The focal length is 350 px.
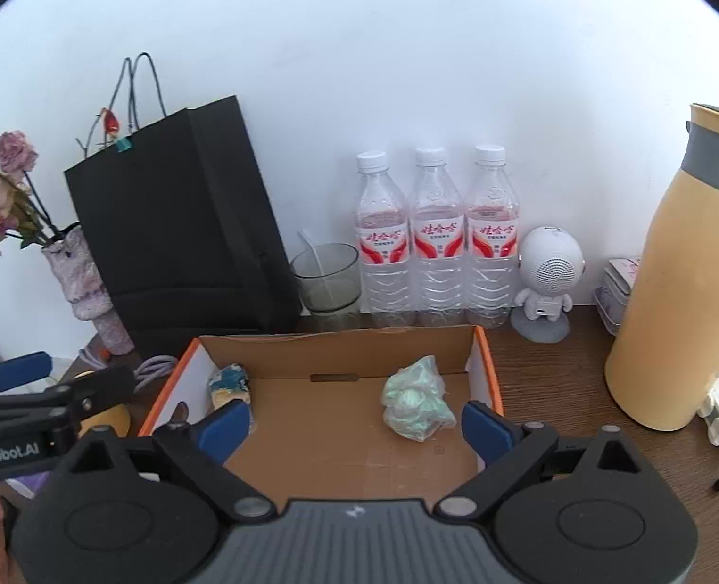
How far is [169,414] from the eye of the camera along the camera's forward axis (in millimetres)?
320

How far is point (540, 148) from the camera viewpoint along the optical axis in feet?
1.125

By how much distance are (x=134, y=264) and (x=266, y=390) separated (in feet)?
0.788

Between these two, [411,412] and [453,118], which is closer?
[411,412]

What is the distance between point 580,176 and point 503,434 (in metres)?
0.389

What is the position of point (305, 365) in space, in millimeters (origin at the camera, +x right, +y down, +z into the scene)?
(-63, 84, 397)

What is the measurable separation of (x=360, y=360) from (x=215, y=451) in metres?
0.292

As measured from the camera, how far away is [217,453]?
9.6cm

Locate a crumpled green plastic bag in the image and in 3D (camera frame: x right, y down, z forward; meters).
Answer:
[417, 403], at (0.053, 0.100, 0.302)

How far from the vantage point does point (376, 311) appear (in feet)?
1.475

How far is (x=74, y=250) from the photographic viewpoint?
1.300 feet

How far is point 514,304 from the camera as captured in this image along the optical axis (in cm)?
42.9

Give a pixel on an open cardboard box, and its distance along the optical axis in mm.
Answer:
[337,354], 381 mm

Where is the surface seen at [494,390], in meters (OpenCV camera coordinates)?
(0.113, 0.081, 0.268)

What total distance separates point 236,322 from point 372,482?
0.243 meters

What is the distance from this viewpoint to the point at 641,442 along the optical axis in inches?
9.79

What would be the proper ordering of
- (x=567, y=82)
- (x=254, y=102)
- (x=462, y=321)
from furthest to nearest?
(x=462, y=321) → (x=254, y=102) → (x=567, y=82)

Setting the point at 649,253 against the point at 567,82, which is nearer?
the point at 649,253

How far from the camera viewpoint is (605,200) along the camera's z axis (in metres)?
0.357
